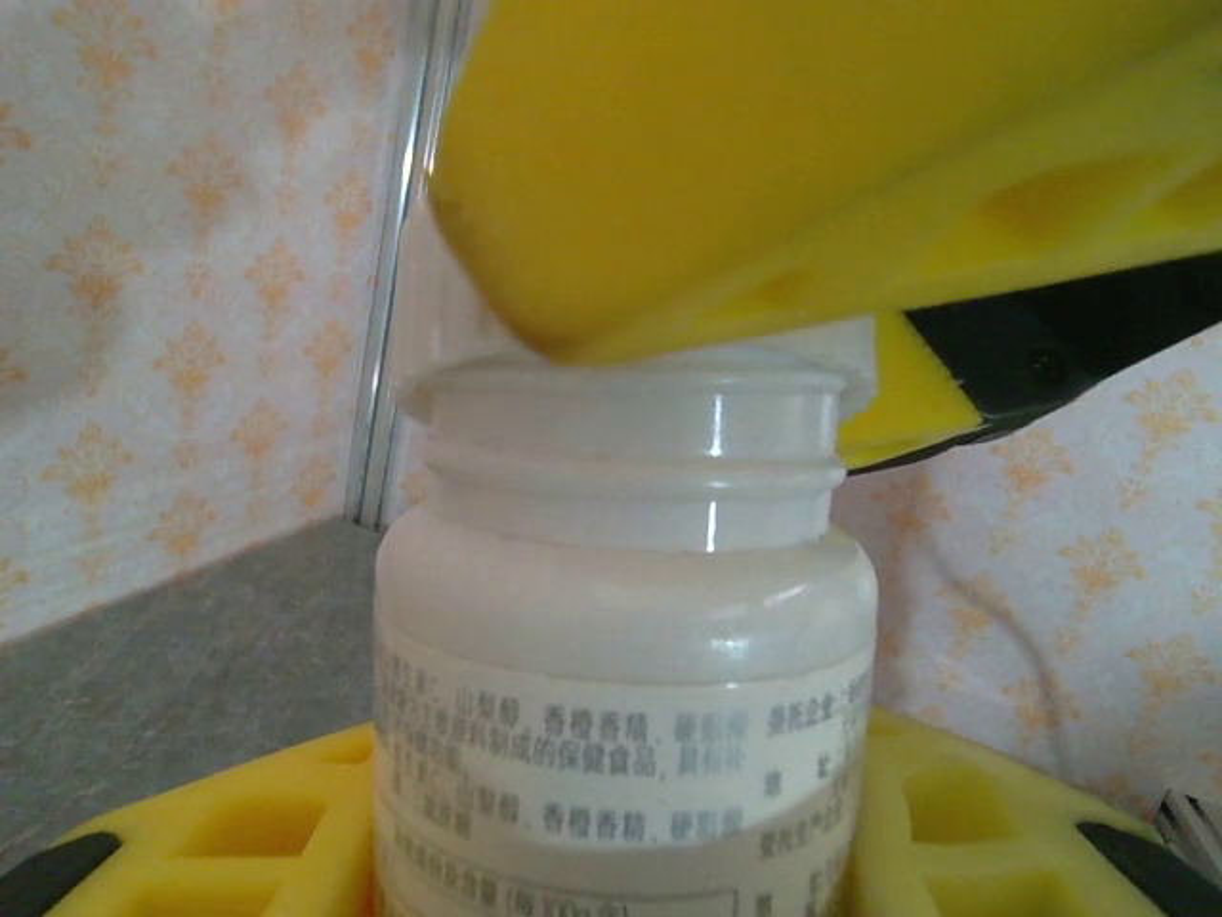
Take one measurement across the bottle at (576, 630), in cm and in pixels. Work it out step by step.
Real size ≈ 4.4 cm
Endpoints: (375, 630), (875, 630)
Size in the image = 875 - 375 = 500 px
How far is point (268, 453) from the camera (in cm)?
62.0
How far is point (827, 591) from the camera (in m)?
0.06
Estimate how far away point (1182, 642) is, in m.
0.56
